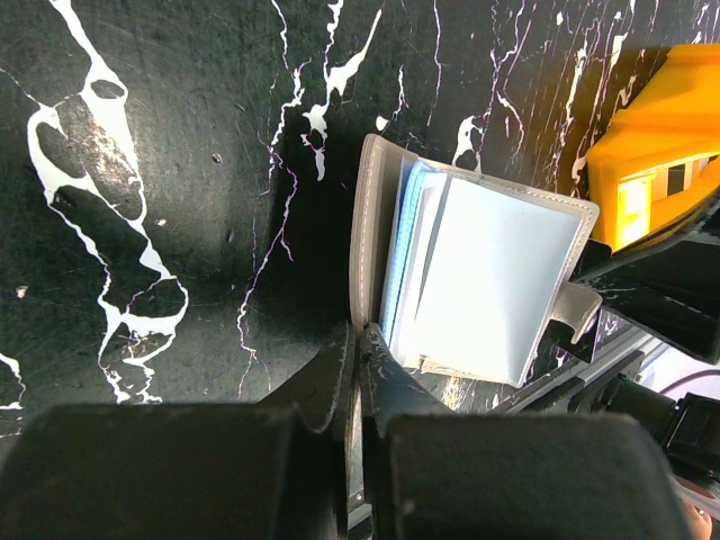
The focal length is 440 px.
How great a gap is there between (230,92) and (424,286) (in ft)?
0.317

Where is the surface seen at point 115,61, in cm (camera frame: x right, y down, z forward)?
(-6.3, -5.5, 11.1)

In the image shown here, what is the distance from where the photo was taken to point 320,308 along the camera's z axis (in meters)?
0.184

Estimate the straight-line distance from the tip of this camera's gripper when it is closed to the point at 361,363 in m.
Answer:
0.043

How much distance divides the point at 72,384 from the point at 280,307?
0.071 m

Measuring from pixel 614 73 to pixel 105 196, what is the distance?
31.8 centimetres

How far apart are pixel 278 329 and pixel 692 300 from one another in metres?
0.193

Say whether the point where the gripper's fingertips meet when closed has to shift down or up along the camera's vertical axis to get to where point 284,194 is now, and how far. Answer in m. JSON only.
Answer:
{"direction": "up", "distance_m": 0.048}

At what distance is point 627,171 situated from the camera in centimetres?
27.0

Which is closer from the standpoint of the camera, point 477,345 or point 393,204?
point 393,204

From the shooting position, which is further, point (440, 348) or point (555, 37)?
point (555, 37)

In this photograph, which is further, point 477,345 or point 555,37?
point 555,37

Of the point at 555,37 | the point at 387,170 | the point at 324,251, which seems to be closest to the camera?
the point at 387,170

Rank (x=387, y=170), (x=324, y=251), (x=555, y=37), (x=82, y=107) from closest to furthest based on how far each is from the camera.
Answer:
(x=82, y=107), (x=387, y=170), (x=324, y=251), (x=555, y=37)

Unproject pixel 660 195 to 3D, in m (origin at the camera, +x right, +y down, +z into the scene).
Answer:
(0.245, -0.065, 0.355)

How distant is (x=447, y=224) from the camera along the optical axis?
165mm

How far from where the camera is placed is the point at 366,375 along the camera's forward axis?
0.316 ft

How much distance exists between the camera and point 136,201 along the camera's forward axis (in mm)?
125

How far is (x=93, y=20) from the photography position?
10.6 cm

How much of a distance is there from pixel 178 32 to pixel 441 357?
149 mm

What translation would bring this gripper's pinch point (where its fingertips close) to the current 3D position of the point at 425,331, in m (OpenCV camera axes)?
(0.028, 0.004, 0.032)

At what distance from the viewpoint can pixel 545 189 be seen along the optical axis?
0.914 feet

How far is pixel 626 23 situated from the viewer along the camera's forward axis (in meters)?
0.280

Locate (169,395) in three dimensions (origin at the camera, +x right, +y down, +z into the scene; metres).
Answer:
(-0.066, 0.042, 0.151)

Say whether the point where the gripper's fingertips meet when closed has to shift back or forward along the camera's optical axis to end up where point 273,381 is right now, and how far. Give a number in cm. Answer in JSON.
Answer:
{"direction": "forward", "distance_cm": 3.0}

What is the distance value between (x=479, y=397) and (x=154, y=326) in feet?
0.778

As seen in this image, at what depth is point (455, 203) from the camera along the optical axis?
0.163 metres
